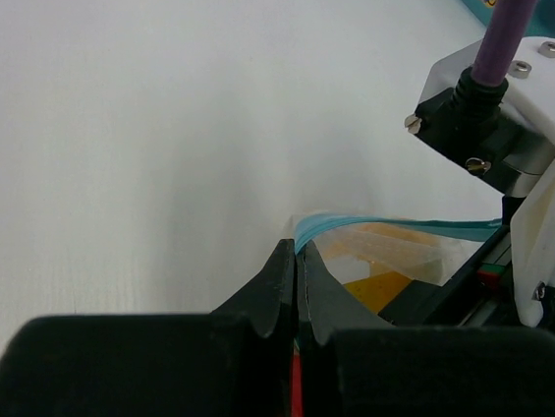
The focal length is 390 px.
Looking at this photo, what's the depth of pixel x=421, y=17? [millimetres]
345
What is the true 3D distance from pixel x=146, y=252 to pixel x=514, y=135? [millimetres]
211
Going by depth from the camera, is pixel x=18, y=47 the nearer one relative to pixel x=514, y=135? True or false?
false
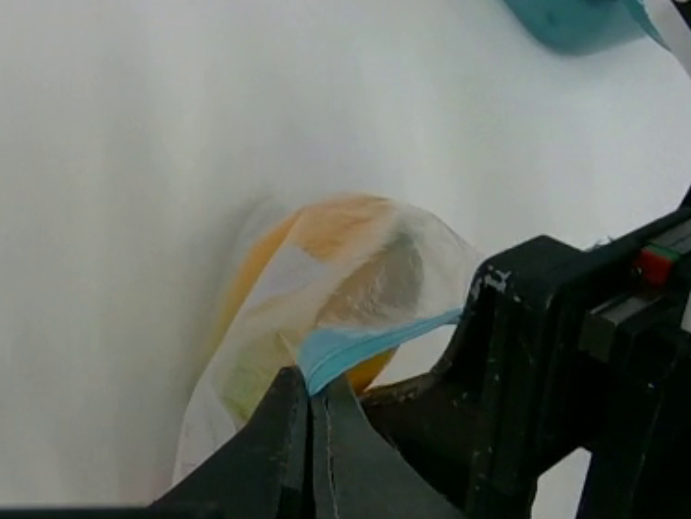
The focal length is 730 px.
Looking at this photo, what's the depth of pixel x=341, y=469? [millimetres]
91
What is the true 3D distance from pixel x=138, y=91 to pixel x=87, y=436? [millimetres]
144
Going by depth from the camera, is pixel x=623, y=36 the nearer one relative to pixel x=4, y=188? True or false?
false
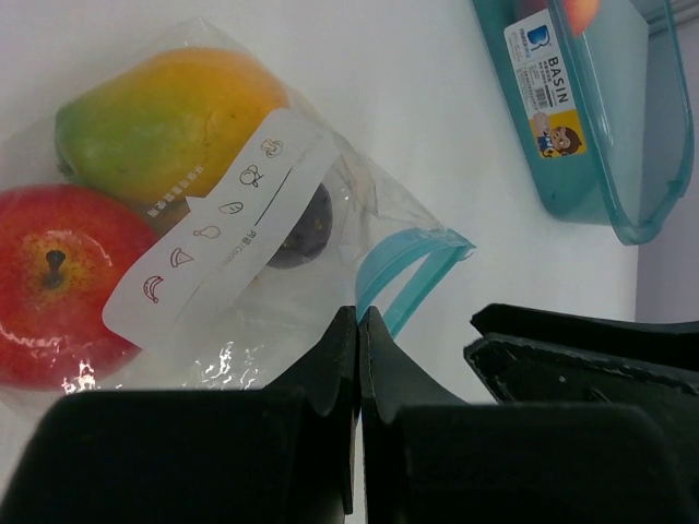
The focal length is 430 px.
Looking at this photo, what's the depth of pixel x=677, y=19? [millimetres]
640
What is the true 3D distance from pixel x=246, y=126 to pixel x=164, y=153? [millimetres]
36
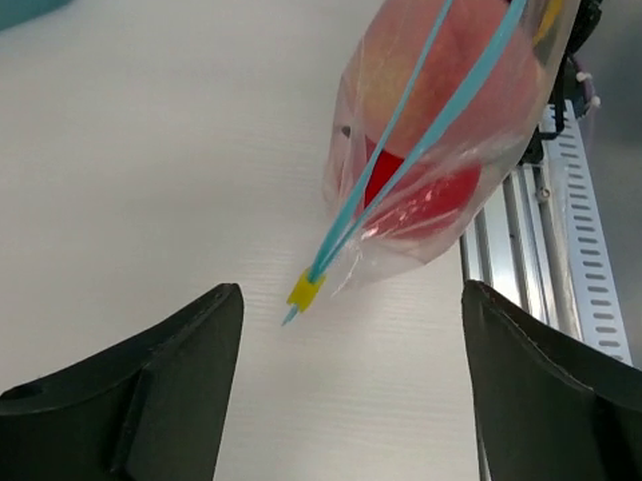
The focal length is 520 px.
Looking at this photo, what's the depth of pixel x=298, y=396? [millimetres]
342
What is the true 3D distance from pixel x=298, y=396 to pixel x=401, y=135? [millimetres]
213
